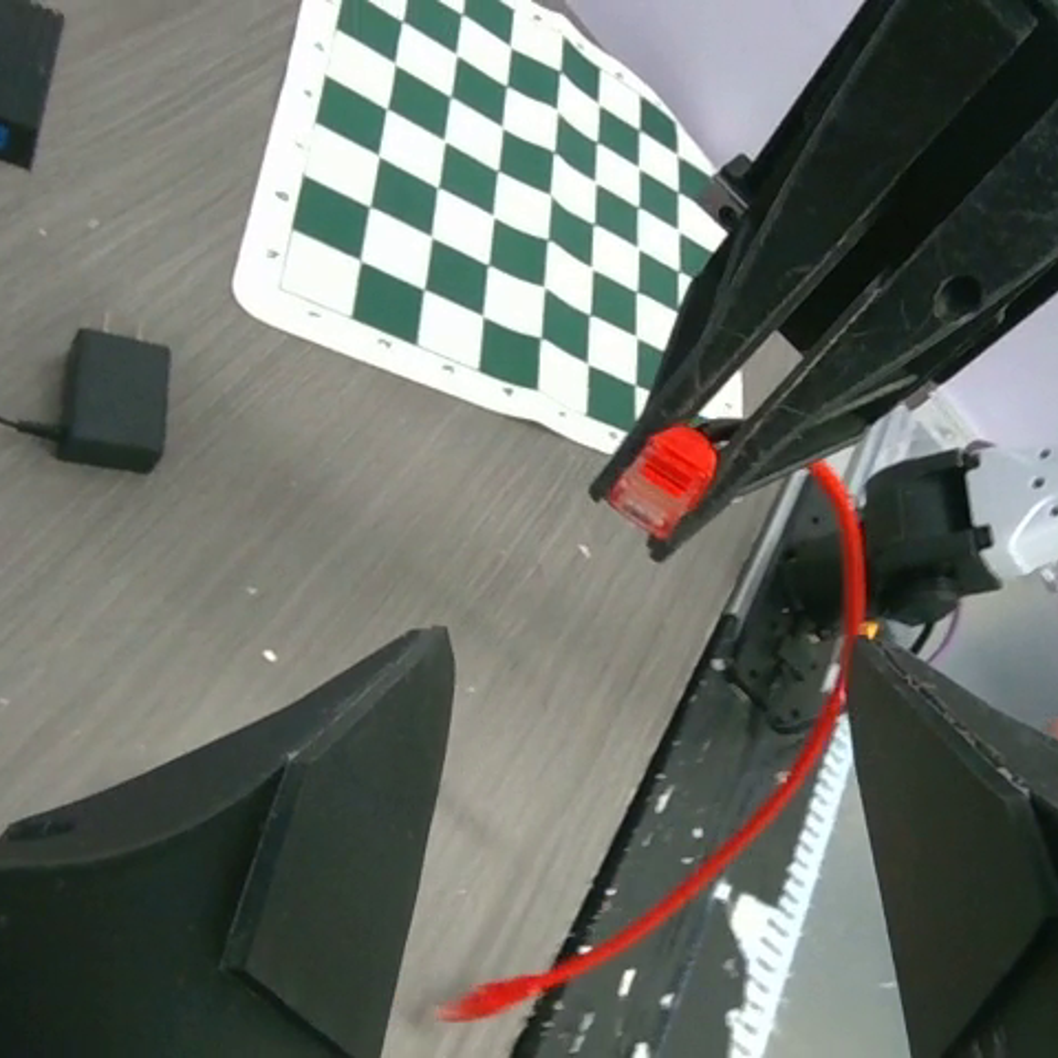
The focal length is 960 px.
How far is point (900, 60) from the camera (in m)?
0.175
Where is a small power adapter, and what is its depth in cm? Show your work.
Location: (115, 395)
Edge pixels: (104, 468), (127, 338)
Span in the image = sqrt((127 - 104)**2 + (468 - 338)**2) = 132 px
Physical span ~ 5.4 cm
Depth = focal length * physical span / span in the image = 960 * 5.4 / 132 = 39.3 cm
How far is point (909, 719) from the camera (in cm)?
11.1
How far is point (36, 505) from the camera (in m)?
0.367
